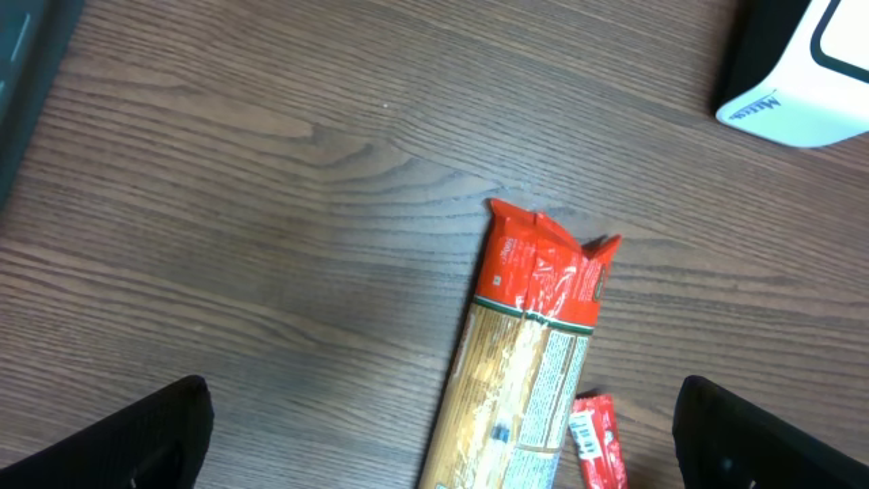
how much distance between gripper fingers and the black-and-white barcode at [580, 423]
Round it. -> About 26 centimeters.
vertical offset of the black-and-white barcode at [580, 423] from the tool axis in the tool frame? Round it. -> 18 centimeters down.
